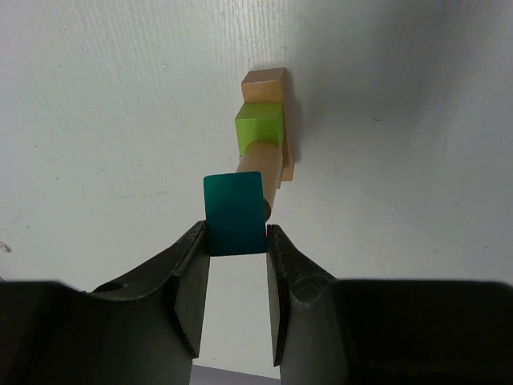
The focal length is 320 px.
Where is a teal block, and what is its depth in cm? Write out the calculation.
Pixel: (234, 196)
Opposite edges: (232, 173), (238, 254)
Size in the image = √((238 - 232)² + (254 - 173)²) = 81 px
Real size ≈ 3.7 cm
Distance from the camera = focal length × real size / size in the image = 320 × 3.7 / 81 = 14.6 cm
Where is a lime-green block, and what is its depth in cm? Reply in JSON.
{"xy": [259, 120], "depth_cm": 18.0}
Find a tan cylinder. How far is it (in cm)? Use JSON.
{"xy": [262, 156], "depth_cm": 17.4}
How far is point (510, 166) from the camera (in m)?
0.218
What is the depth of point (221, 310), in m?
0.409
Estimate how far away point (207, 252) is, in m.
0.142
